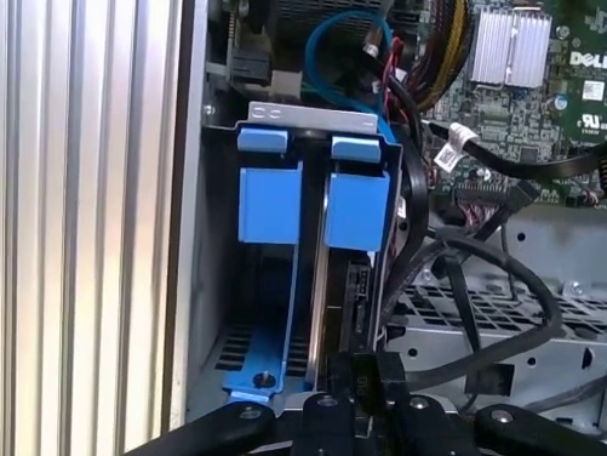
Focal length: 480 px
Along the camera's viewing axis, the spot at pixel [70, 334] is 34 centimeters out.
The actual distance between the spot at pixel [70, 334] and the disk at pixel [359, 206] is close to 26 centimeters.
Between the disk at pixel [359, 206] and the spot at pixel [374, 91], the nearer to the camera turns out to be the disk at pixel [359, 206].
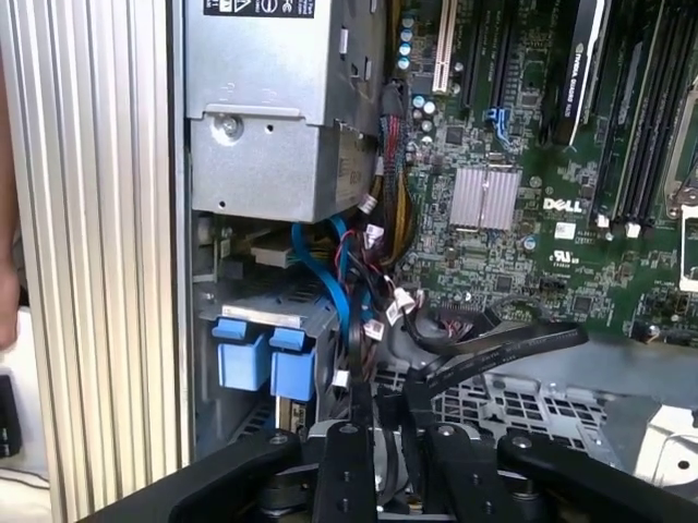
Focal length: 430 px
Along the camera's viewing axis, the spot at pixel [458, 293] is 34 centimeters out.
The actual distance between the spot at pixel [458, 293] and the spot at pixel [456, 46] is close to 18 centimeters.
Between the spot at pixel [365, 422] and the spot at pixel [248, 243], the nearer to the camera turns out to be the spot at pixel [365, 422].
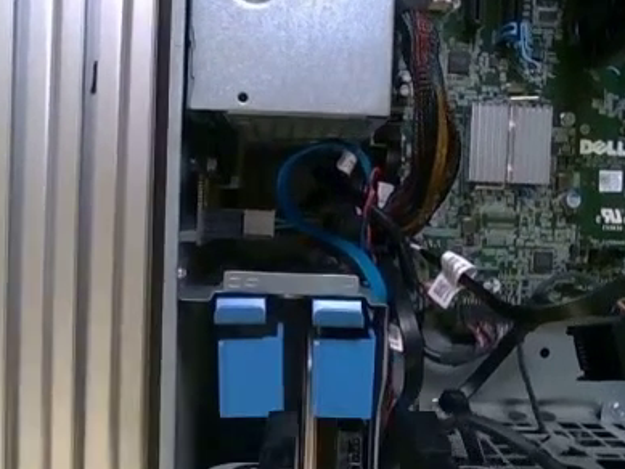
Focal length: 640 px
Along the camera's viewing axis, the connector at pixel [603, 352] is 15 centimeters out.
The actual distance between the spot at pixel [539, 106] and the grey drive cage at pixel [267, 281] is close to 21 centimeters.
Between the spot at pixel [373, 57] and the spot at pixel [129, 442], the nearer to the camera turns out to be the spot at pixel [373, 57].
